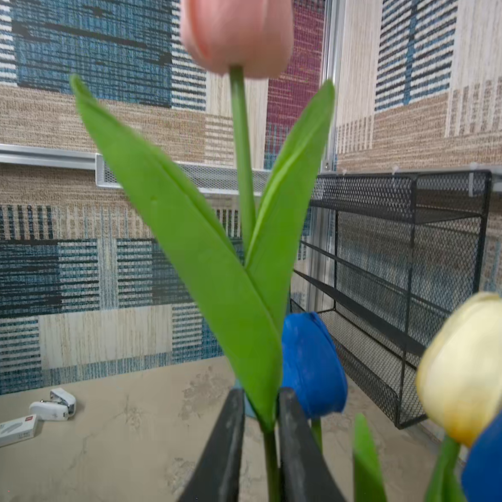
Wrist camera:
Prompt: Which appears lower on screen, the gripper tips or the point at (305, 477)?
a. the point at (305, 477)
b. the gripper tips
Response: a

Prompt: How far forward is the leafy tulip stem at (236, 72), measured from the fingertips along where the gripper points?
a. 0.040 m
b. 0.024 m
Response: a

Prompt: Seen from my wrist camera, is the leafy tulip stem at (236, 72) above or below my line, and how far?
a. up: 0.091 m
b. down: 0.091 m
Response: a

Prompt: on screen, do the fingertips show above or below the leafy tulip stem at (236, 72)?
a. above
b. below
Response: b

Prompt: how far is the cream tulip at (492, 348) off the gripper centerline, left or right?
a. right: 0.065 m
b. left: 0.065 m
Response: a

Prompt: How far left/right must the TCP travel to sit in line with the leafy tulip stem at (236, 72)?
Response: Left: 0.006 m

